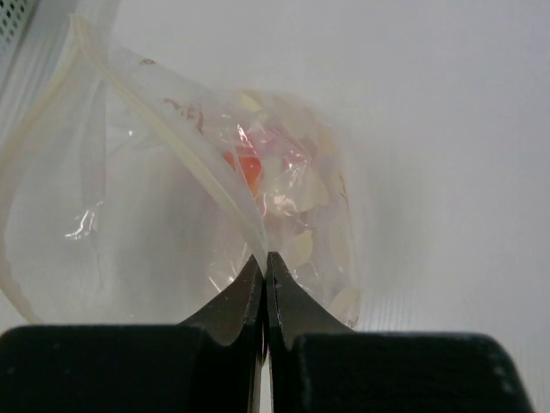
> What's the z-distance of the spot at (241,148) from the camera?
32.1 cm.
> I want to know how far the spot at (531,301) is from the camera.
27.8 cm.
> What's the 3D distance the spot at (442,44) to the spot at (114,195)?
35.6 cm.
> Depth to the spot at (442,44), please.
35.4 cm.
> More than 70 cm between the camera and the spot at (520,344)? Return a boolean.
False
> Report the depth value at the spot at (114,195).
32.8 cm.
> Is the spot at (490,21) in excess of 20 cm from the lens? Return a boolean.
True
> What's the distance from my viewpoint to the spot at (512,301)?
27.9 cm.
